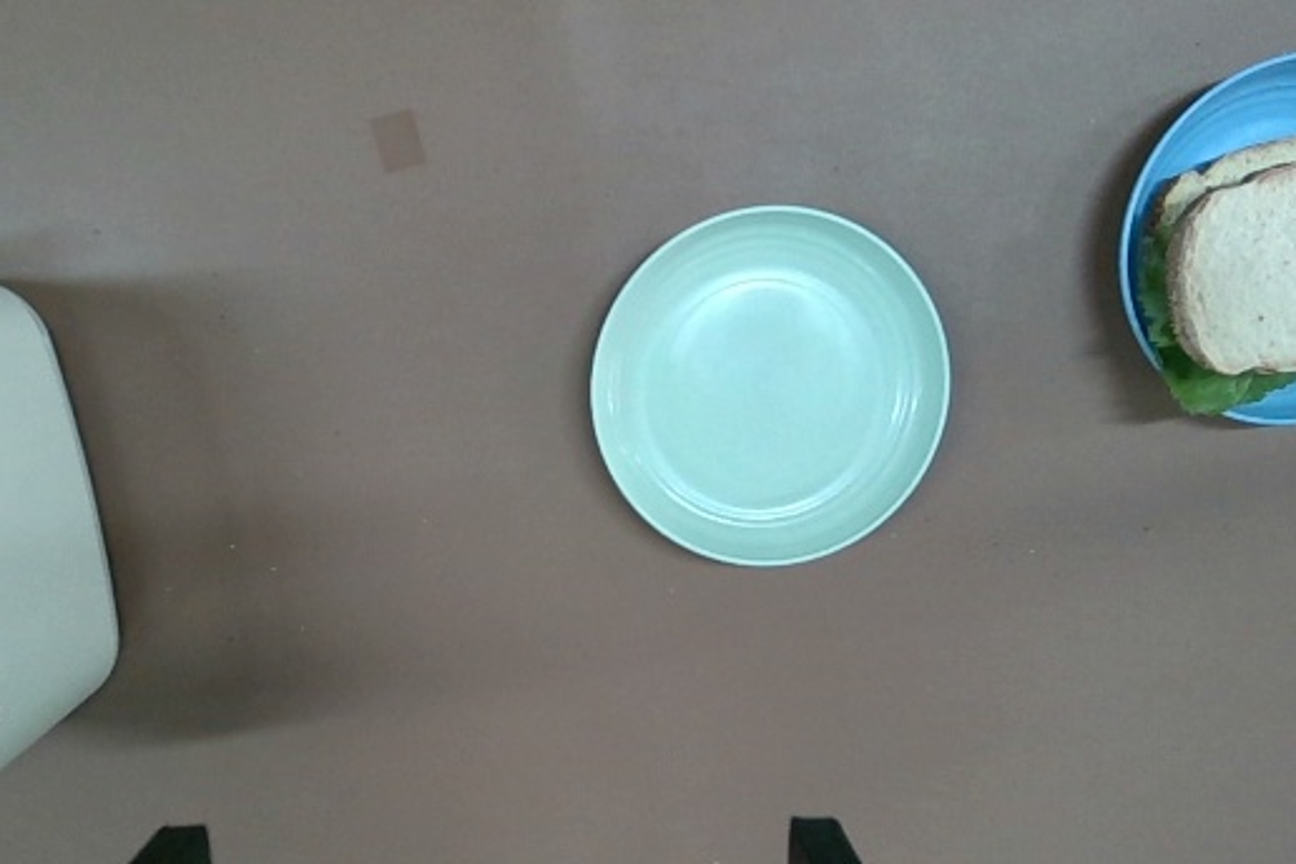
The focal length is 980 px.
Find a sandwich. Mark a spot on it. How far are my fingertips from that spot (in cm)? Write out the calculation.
Where the fingertips would meet: at (507, 843), depth ≈ 16.4 cm
Sandwich: at (1279, 264), depth ≈ 48.6 cm
Forward = object depth - fingertip depth = 48.6 - 16.4 = 32.2 cm
Right of the fingertips ≈ 36.9 cm
Down from the fingertips ≈ -16.9 cm
Total distance = √(forward² + right² + down²) = √(32.2² + 36.9² + (-16.9)²) = 51.8 cm
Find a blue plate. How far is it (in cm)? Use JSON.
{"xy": [1141, 239], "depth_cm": 53.4}
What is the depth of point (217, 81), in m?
0.53
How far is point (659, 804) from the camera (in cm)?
60.3
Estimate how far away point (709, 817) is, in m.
0.60
